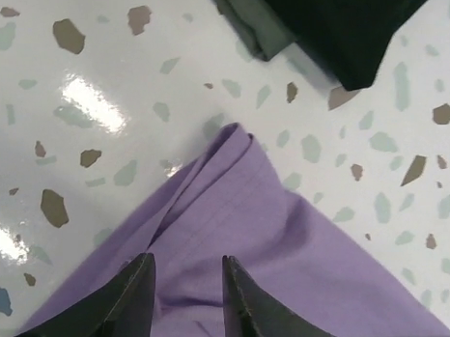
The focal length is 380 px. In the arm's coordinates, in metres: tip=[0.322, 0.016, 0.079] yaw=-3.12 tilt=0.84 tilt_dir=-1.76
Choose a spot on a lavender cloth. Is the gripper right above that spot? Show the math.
Lavender cloth: pixel (279, 246)
Spot straight below the gripper: (166, 241)
Gap right in the picture ≈ 0.066 m
Gap up in the picture ≈ -0.004 m
Picture right, in the arm's axes = (cos(yaw), sin(yaw)) = (cos(-3.12), sin(-3.12)) = (-1.000, -0.022)
Picture up, in the arm's axes = (-sin(yaw), cos(yaw)) = (0.022, -1.000)
Move = gap right * picture right + gap up * picture up = 0.066 * (-1.000, -0.022) + (-0.004) * (0.022, -1.000) = (-0.066, 0.003) m
Goal = tip + move = (0.322, 0.016) + (-0.066, 0.003) = (0.256, 0.019) m
Length of the move = sqrt((-0.066)^2 + 0.003^2) = 0.066 m
Lined up (within 0.02 m)? 0.066 >= 0.02, so no
